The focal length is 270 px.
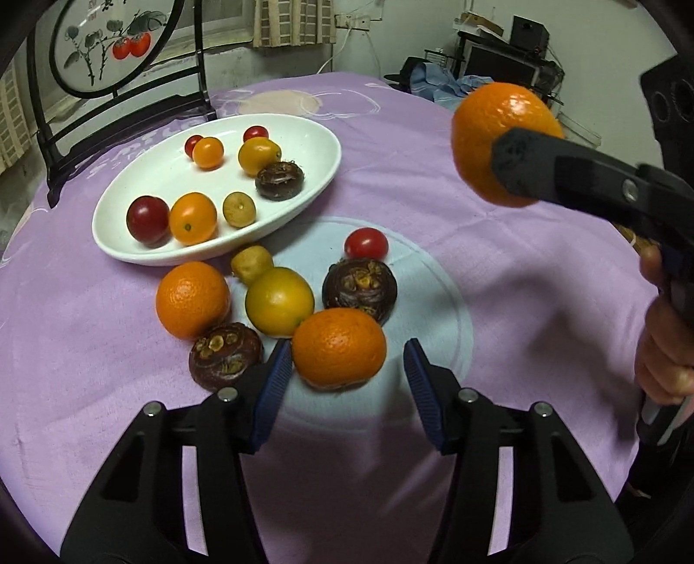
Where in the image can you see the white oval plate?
[130,251]

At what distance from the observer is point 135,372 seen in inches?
4.61

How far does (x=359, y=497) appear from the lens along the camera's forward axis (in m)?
0.094

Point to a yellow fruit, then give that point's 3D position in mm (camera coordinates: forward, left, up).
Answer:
(279, 302), at (126, 33, -13)

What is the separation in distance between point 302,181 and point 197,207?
87mm

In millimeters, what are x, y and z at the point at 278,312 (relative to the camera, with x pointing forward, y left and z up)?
(125, 33, -18)

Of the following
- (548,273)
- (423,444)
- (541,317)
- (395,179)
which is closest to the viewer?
(423,444)

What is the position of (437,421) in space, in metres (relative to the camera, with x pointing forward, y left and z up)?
(0.067, -0.027, -0.043)

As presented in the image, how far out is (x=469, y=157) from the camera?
0.073 m

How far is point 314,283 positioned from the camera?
17.3 cm

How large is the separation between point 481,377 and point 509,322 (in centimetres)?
5.1

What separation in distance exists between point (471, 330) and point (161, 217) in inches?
9.18

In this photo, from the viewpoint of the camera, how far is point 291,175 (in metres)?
0.200

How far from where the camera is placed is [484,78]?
3.054 ft

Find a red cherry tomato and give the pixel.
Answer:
[366, 242]

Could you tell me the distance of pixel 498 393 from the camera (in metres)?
0.128

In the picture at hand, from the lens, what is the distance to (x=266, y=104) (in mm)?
392

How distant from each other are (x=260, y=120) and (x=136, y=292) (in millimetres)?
253

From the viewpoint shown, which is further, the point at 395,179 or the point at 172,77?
the point at 172,77

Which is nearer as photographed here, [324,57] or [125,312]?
[125,312]
